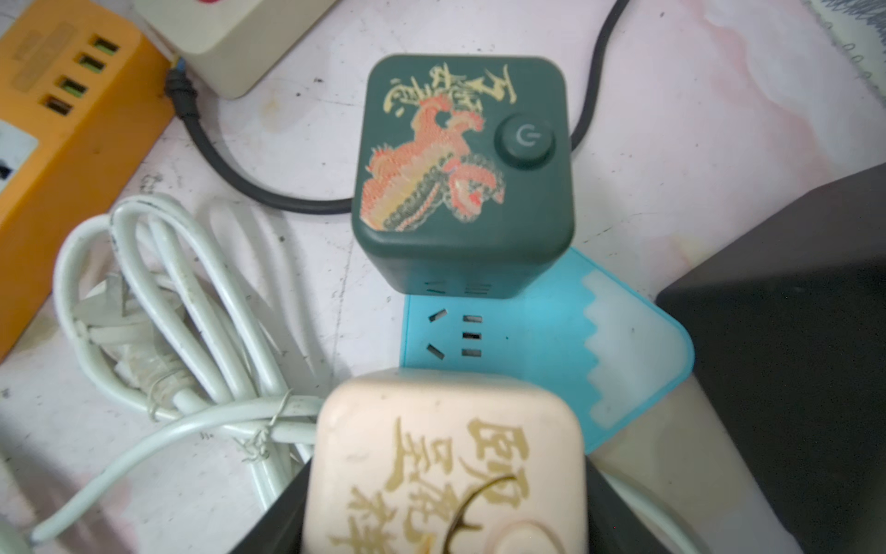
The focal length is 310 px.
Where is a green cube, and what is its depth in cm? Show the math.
Position in the image: (463, 218)
Endpoints: (357, 174), (571, 178)
Apparent size = sqrt((571 - 357)^2 + (178 - 174)^2) = 214 px
Physical size ≈ 5.4 cm
Depth = focal length * physical size / apparent size = 310 * 5.4 / 214 = 7.8 cm
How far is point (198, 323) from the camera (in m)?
0.124
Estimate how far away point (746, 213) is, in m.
0.194
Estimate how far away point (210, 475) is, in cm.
14.0
